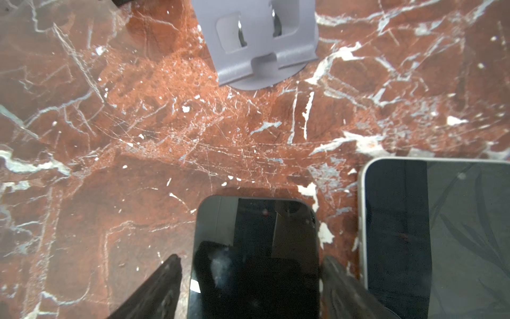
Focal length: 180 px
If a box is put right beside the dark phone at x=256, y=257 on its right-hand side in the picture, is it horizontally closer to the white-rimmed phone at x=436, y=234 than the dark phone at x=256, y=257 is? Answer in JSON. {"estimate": "yes"}
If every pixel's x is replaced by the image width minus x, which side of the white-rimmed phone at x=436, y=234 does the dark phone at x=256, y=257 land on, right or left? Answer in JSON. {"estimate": "right"}
